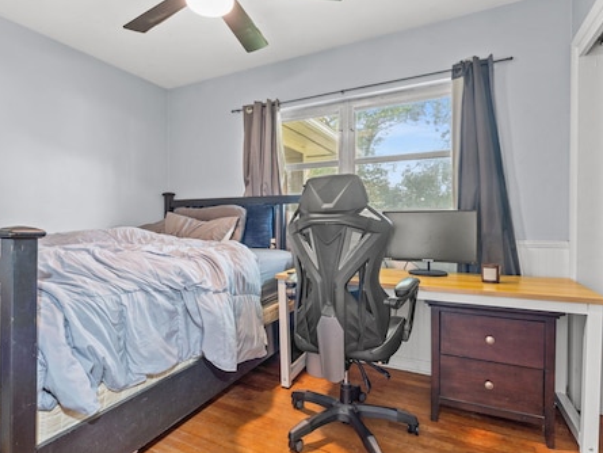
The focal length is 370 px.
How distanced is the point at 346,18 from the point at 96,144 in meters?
2.38

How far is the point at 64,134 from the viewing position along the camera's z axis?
9.60ft

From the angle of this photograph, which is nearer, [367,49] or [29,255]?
[29,255]

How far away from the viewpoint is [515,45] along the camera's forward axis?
2.59m

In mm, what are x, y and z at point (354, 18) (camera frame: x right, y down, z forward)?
(370, -1513, 2697)

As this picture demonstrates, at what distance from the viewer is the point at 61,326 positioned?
1.17 meters

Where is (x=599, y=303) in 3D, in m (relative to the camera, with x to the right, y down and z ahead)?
(1.29, 0.33, 1.77)

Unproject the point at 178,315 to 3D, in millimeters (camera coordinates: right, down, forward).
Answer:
(-583, 413, 1700)

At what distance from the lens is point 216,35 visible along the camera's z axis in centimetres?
285

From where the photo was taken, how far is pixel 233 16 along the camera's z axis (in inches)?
79.6

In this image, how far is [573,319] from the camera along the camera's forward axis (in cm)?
237

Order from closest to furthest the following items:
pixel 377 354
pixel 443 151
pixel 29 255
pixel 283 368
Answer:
pixel 29 255 < pixel 377 354 < pixel 283 368 < pixel 443 151

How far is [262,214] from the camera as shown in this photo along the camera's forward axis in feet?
10.8

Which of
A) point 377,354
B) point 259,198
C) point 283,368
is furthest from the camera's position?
point 259,198

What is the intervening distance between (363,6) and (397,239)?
63.4 inches

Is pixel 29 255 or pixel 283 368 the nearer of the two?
pixel 29 255

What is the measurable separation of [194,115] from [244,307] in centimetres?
252

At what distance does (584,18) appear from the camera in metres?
2.17

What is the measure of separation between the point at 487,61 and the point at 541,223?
3.70 ft

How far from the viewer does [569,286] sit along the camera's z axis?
2.07 metres

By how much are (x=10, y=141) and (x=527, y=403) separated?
362 centimetres

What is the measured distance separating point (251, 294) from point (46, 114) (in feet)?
7.47
